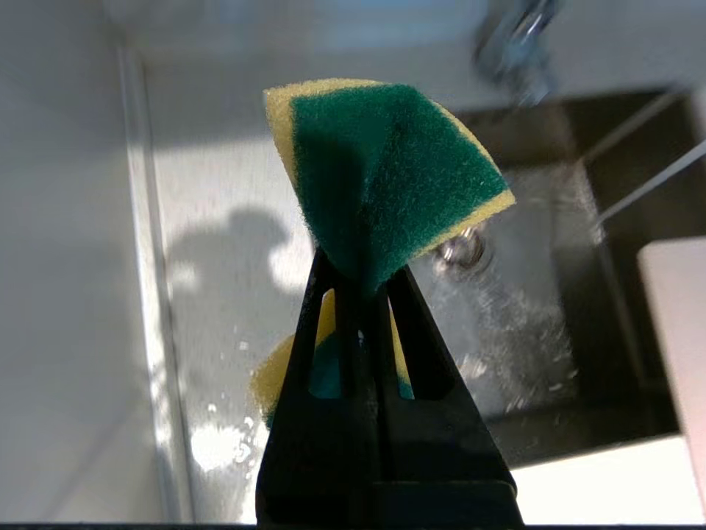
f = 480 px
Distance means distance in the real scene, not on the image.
Judging from the image, how far is the spot at column 217, row 202 from the spot at column 249, row 417? Round it. Write numbers in words.
twenty-four centimetres
Estimate the camera's range to the spot at column 214, row 248. Round it. Write numbers in words.
fifty-one centimetres
what is distance between the spot at column 172, row 299 and the spot at column 288, row 244
Round it. Write numbers in words.
fourteen centimetres
Depth of the spot at column 245, row 412 from the viewer? Round it. Write numbers in words.
forty-seven centimetres
From where this photo was taken, how far away is the spot at column 172, row 299? Round it. Write numbers in words.
forty-nine centimetres
camera to the spot at column 217, row 202 distance pls
Round it. Write numbers in words.
fifty-three centimetres
distance from camera to the spot at column 179, row 240? Round it. Write numbers in words.
fifty-one centimetres
